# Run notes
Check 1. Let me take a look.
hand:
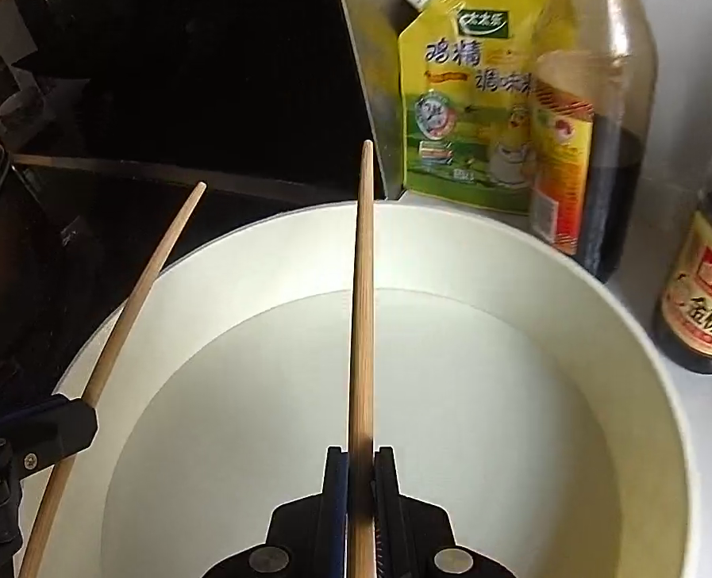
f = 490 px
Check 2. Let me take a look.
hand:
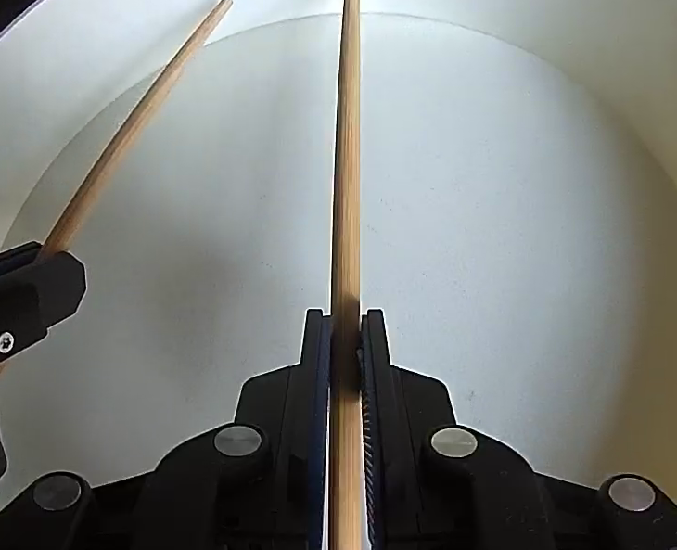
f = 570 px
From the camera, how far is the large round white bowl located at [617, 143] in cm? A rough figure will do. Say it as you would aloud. seventeen centimetres
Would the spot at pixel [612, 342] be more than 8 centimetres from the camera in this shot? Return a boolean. true
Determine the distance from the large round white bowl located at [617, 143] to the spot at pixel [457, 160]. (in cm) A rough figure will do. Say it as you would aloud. six centimetres
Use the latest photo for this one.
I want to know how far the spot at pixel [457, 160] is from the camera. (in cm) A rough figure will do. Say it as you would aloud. eighteen centimetres
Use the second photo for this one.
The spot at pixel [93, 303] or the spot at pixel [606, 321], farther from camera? the spot at pixel [93, 303]
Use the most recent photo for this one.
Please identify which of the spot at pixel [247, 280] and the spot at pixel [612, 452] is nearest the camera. the spot at pixel [612, 452]
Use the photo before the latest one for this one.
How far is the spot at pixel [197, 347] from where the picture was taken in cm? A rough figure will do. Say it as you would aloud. twenty-eight centimetres
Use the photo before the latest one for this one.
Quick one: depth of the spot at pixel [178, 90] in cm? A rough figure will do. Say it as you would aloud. forty centimetres
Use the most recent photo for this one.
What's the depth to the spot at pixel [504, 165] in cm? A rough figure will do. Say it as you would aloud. eighteen centimetres
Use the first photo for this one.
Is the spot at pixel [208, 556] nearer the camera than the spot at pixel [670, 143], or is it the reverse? the spot at pixel [208, 556]
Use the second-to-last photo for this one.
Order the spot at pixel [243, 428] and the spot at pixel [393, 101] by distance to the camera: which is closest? the spot at pixel [243, 428]
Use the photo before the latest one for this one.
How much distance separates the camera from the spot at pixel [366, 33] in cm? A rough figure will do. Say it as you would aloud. twenty-nine centimetres
